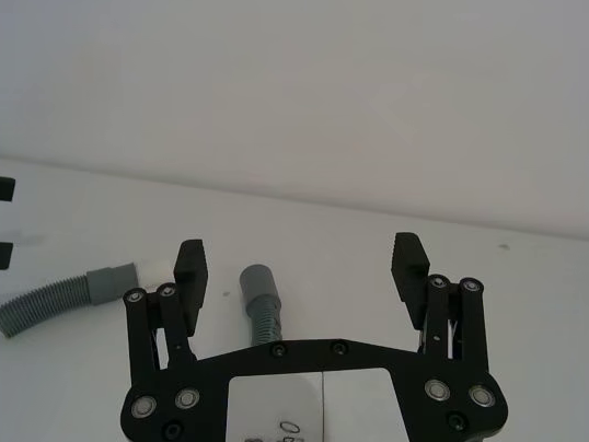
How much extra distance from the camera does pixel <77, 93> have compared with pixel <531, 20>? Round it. Approx. 0.11 m
